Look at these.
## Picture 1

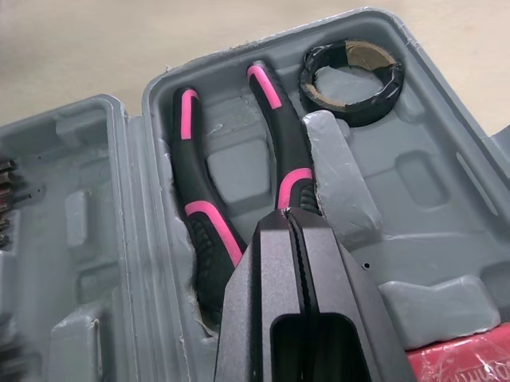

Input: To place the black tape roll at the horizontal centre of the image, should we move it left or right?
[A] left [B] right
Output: A
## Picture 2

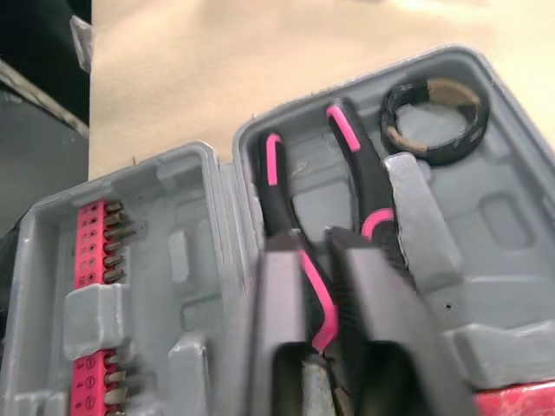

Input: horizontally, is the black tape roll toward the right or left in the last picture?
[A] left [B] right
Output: B
